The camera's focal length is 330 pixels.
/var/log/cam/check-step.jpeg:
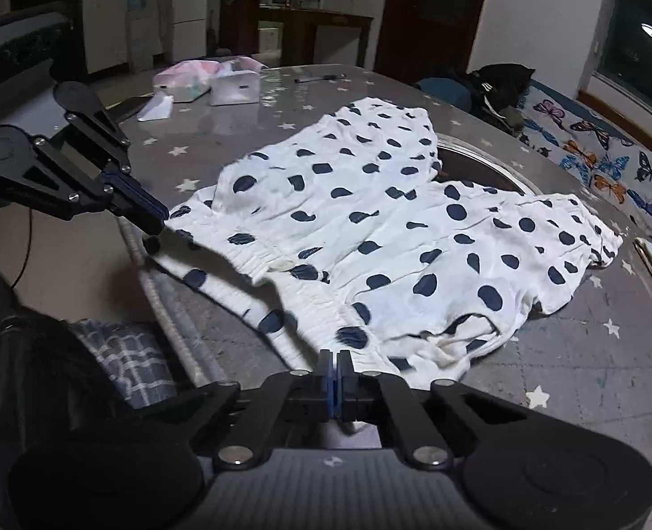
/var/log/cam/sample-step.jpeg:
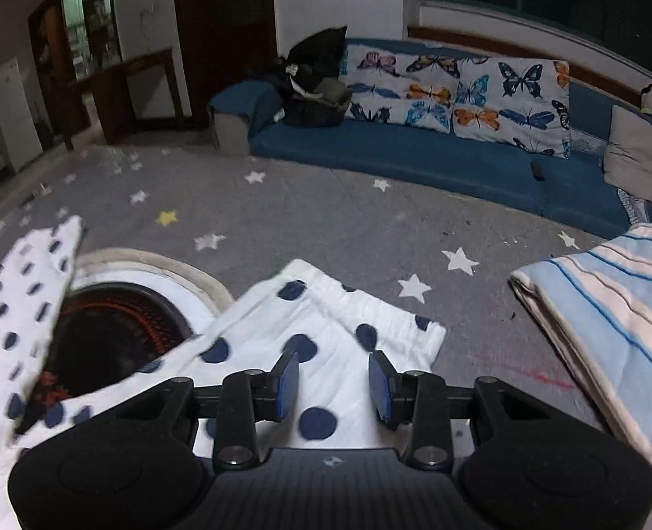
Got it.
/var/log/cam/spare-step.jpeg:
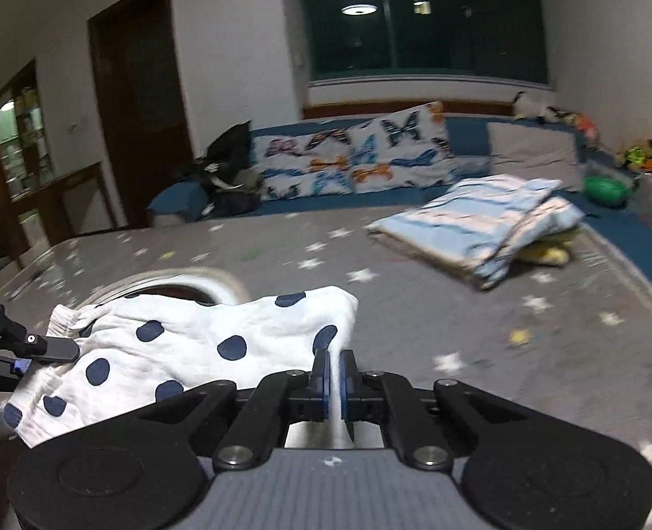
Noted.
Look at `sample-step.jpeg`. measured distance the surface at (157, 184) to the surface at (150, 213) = 0.068 m.
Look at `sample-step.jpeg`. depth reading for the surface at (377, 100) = 1.354 m.
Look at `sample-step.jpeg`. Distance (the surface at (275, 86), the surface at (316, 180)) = 1.152 m.
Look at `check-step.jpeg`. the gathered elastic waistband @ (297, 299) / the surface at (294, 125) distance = 0.332 m.
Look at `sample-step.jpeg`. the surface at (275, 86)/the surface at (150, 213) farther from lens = The surface at (275, 86).
